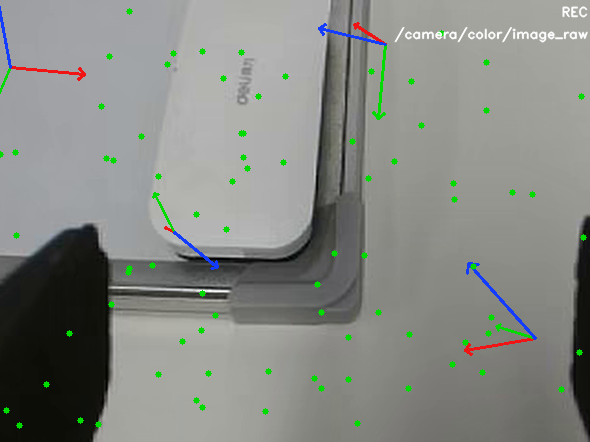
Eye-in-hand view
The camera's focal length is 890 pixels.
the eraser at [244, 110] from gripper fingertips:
259 millimetres
